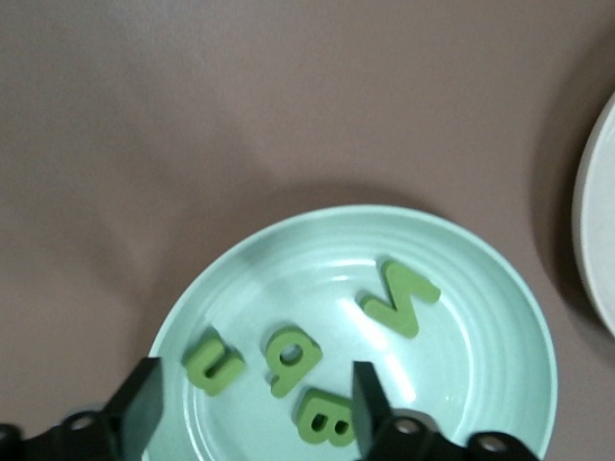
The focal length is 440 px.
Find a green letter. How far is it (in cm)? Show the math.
Location: (324, 413)
Edge pixels: (324, 440), (328, 394)
Span in pixels = sqrt((328 - 324)**2 + (440 - 394)**2) = 46 px
Real span ~ 2.4 cm
Depth = focal length * real span / span in pixels = 440 * 2.4 / 46 = 23.0 cm
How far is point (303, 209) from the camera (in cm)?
21.0
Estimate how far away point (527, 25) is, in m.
0.206
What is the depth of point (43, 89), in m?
0.189
